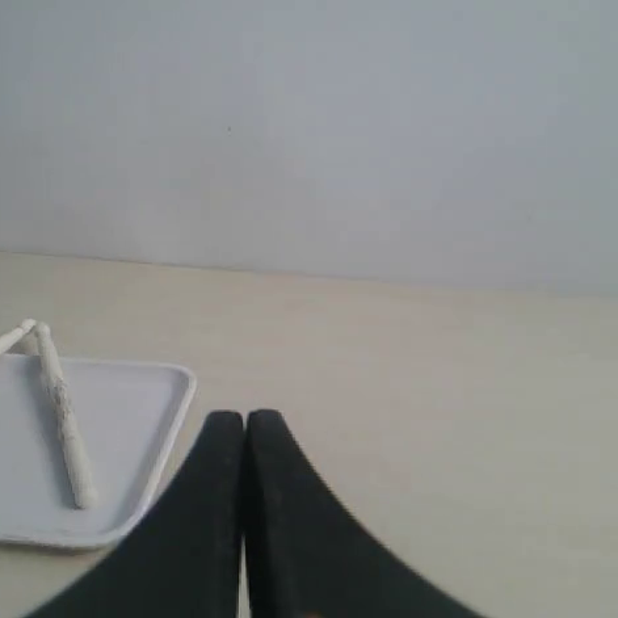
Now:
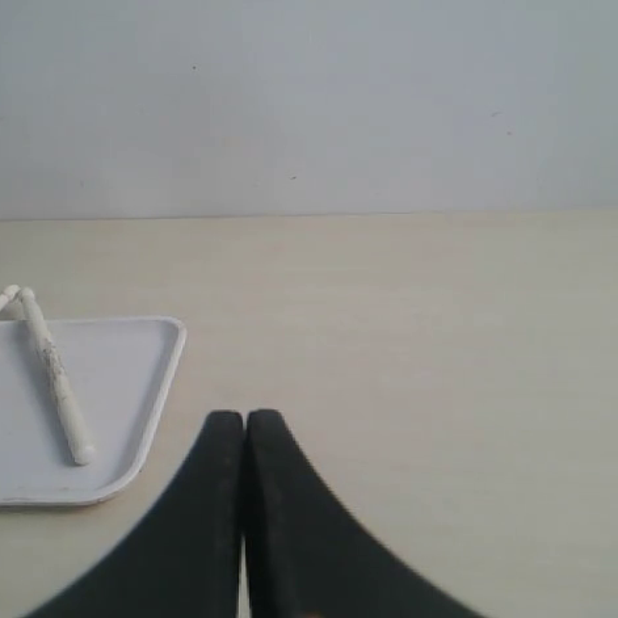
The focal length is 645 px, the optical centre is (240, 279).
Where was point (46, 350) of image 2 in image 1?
[57, 388]
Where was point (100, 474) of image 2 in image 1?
[101, 519]
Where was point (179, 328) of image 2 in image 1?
[189, 378]
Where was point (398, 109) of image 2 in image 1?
[418, 184]
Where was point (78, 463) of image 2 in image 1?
[79, 506]
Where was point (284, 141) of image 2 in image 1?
[305, 203]
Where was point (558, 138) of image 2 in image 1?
[572, 226]
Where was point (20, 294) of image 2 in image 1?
[35, 329]
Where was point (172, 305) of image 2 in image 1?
[183, 353]
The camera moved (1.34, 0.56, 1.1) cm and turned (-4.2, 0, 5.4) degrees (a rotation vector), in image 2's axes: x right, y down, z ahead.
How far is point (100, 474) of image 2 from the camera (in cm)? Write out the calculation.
Match in image 1: (101, 519)
Lens distortion: small
With the camera's turn undone = (101, 519) rotated by (4.2, 0, -5.4) degrees = (125, 478)
Parallax in x = 125 − 100 = 25 px
Pixels from centre = 125 − 240 = -115 px
Depth = (focal length × move right − pixels from centre × move ahead) / parallax = (645 × 1.34 − (-115) × 1.1) / 25 = (864.3 − (-126.5)) / 25 = 990.8 / 25 = 39.6 cm
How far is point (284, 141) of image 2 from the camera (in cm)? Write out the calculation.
Match in image 1: (305, 203)
Lens distortion: small
With the camera's turn undone = (305, 203) rotated by (4.2, 0, -5.4) degrees = (296, 149)
Parallax in x = 296 − 284 = 12 px
Pixels from centre = 296 − 240 = 56 px
Depth = (focal length × move right − pixels from centre × move ahead) / parallax = (645 × 1.34 − 56 × 1.1) / 12 = (864.3 − 61.6) / 12 = 802.7 / 12 = 66.9 cm
